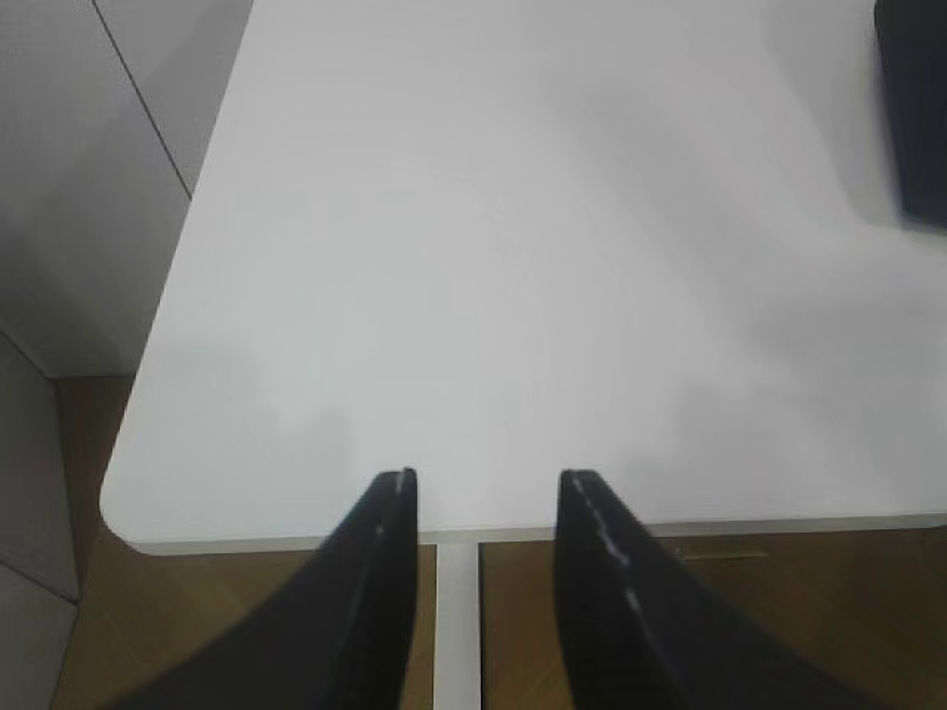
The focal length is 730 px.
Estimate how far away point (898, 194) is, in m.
0.450
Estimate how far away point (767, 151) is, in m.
0.479
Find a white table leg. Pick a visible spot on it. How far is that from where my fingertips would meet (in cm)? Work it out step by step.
Where the fingertips would meet: pixel (490, 545), depth ≈ 12.0 cm
White table leg: pixel (456, 621), depth ≈ 106.7 cm
Ahead = object depth − fingertip depth = 106.7 − 12.0 = 94.7 cm
Right of the fingertips ≈ -2.8 cm
Down from the fingertips ≈ 38.9 cm
Total distance = √(ahead² + right² + down²) = √(94.7² + (-2.8)² + 38.9²) = 102.4 cm
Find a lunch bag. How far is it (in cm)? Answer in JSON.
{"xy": [918, 102], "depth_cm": 47.3}
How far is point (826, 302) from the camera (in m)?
0.402
